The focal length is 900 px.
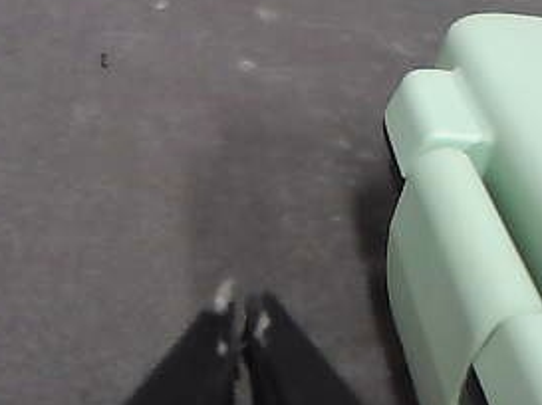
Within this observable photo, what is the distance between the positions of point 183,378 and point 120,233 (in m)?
0.253

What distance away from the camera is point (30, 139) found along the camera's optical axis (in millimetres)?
388

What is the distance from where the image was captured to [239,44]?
49.9cm

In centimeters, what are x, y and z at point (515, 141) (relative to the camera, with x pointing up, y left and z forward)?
(1.9, -7.5, 28.1)

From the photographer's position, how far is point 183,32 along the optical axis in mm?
500

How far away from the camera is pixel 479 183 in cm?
27.7

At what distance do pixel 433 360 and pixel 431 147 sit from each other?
6.7cm

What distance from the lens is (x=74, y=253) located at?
1.093 feet

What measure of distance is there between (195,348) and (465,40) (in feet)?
0.839

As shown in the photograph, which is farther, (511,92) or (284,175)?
(284,175)

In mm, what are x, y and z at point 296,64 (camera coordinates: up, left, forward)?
(75, -14, 488)

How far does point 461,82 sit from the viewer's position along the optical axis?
12.45 inches

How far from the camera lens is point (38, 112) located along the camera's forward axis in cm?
40.8

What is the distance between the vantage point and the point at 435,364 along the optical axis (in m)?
0.258

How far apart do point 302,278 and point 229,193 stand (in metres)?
0.057

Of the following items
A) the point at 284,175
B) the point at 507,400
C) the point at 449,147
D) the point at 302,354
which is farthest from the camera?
the point at 284,175

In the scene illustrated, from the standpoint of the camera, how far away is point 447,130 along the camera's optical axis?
289 mm

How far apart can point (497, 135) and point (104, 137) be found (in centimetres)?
18.3

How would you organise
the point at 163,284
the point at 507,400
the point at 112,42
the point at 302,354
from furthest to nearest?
the point at 112,42
the point at 163,284
the point at 507,400
the point at 302,354

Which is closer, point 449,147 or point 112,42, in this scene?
point 449,147

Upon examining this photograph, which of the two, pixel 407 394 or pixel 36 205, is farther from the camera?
pixel 36 205

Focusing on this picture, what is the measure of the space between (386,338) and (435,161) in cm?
7.4

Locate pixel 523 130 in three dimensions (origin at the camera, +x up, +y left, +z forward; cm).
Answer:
(2.3, -7.9, 28.3)
